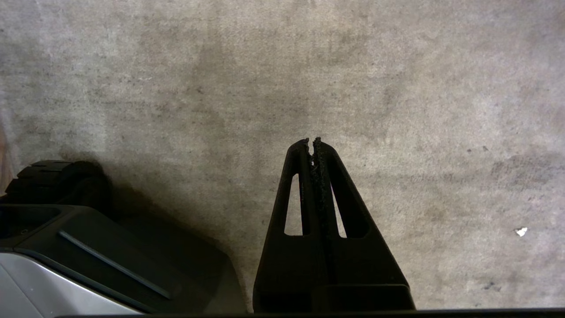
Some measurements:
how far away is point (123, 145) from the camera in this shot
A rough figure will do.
46 cm

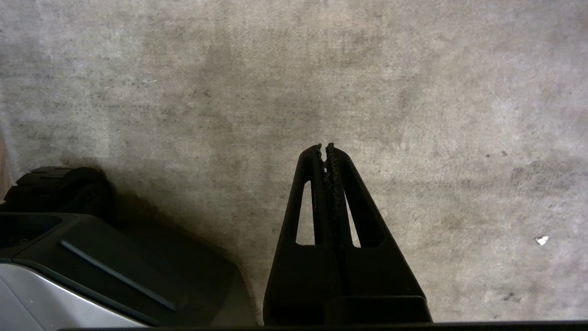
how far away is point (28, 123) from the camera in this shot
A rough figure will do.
44 cm

